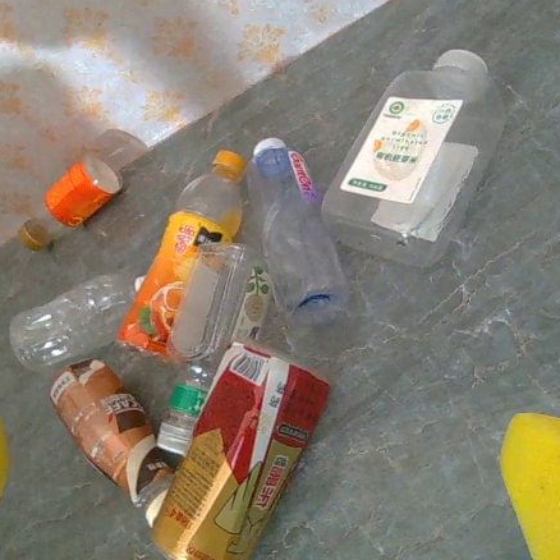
[request] Which vertical direction in image space decreases the gripper's distance from the red-and-gold bottle located at column 247, row 458?
[reply] down
[request] farther from the fingertips — the orange juice bottle located at column 173, row 285 or the flat white-labelled bottle located at column 413, row 170?
[reply] orange juice bottle
[request] Which direction should the gripper move sideways to give the brown-labelled bottle located at column 100, row 413 a wide berth?
[reply] right
[request] Taking the red-and-gold bottle located at column 247, row 458 as the fixed target, in which direction, right or left, must the flat white-labelled bottle located at column 413, row 170 travel within the frame?
[reply] left
[request] To reach the brown-labelled bottle located at column 100, row 413, which vertical direction in the picture must the flat white-labelled bottle located at column 413, row 170 travel?
[reply] down
